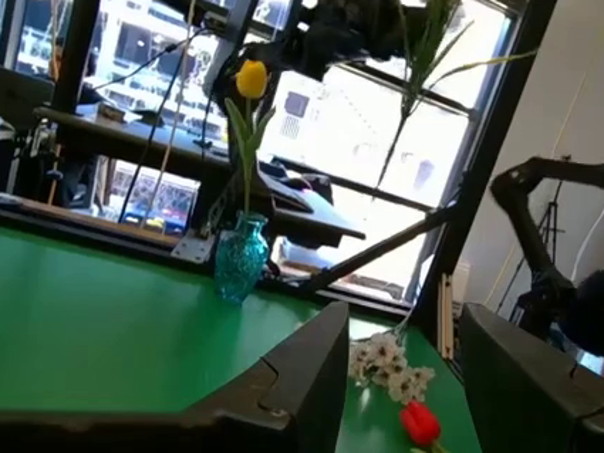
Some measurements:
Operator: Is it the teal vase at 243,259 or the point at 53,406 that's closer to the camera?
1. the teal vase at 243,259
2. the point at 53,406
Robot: 2.
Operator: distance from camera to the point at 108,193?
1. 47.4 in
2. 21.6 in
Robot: 1.
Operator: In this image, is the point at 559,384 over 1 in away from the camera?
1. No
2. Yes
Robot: 2.
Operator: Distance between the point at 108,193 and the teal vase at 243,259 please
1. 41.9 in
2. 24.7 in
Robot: 2.
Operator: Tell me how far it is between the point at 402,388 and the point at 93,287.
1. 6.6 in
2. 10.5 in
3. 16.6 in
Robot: 3.
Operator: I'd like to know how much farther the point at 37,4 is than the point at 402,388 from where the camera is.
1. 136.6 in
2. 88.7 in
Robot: 2.
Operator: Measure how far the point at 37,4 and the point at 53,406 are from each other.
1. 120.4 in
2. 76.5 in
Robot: 1.
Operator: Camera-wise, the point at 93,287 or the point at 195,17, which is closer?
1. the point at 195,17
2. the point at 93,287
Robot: 2.
